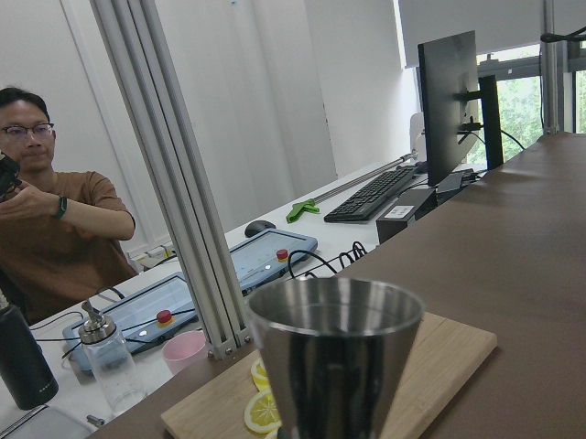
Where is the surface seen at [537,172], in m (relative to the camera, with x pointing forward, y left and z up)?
(1.021, -0.585, 0.119)

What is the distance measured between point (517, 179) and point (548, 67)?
17.48 inches

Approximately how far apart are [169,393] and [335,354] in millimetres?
517

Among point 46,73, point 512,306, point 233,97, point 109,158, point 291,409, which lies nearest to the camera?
point 291,409

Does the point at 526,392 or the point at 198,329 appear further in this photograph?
the point at 198,329

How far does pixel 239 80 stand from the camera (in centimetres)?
267.3

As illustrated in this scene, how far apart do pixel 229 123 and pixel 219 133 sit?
98 mm

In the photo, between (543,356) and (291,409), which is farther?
(543,356)

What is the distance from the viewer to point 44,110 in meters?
1.381

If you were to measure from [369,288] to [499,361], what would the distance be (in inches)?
17.21

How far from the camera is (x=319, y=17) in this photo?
2.300 m

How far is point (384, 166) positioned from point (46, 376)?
4.515 ft

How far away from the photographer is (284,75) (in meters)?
2.486

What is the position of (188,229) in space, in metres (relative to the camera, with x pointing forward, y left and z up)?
(0.534, 0.132, -0.009)

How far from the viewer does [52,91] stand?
2.112 metres

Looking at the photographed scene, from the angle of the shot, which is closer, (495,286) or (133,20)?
(133,20)

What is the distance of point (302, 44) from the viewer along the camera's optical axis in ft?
7.630

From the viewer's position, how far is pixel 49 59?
2.084 meters

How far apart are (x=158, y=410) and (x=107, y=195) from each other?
104.3 centimetres

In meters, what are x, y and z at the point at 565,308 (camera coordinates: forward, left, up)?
(0.539, -0.346, -0.110)

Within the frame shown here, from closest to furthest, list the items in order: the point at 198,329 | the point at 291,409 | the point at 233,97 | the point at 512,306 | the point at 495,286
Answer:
the point at 291,409
the point at 512,306
the point at 495,286
the point at 198,329
the point at 233,97

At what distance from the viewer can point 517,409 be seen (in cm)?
41.6

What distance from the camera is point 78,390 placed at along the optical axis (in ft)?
2.537
